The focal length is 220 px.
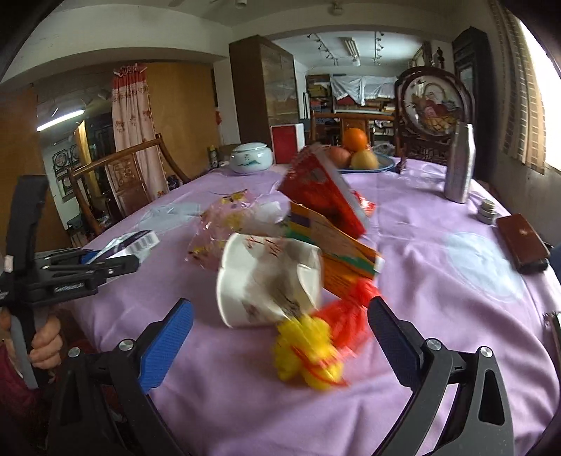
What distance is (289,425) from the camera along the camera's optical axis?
10.5cm

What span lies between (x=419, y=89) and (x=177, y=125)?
2.314 m

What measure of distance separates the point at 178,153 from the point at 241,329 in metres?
2.410

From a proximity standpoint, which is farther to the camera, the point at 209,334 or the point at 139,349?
the point at 209,334

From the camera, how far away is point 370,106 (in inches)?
163.11

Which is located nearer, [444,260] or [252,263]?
[252,263]

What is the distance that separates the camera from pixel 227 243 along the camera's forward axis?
0.652 ft

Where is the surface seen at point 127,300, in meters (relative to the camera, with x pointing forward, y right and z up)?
(0.215, -0.197, -0.078)

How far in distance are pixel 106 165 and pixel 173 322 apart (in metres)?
1.034

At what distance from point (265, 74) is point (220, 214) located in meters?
2.864

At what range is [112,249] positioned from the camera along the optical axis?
0.496 feet

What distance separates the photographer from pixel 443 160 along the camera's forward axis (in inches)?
20.10

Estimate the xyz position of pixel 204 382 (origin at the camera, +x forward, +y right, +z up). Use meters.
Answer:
(0.135, -0.062, -0.114)

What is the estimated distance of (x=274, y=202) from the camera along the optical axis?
316 mm

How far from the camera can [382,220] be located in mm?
347

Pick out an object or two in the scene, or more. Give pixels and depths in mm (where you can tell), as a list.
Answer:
- paper cup (267, 281): 187 mm
- yellow spiky ball (309, 358): 125 mm
- brown case (522, 242)
- red netting (347, 312): 156 mm
- orange carton (337, 246): 211 mm

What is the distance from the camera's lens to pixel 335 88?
4.190m

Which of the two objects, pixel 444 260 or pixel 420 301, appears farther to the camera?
pixel 444 260
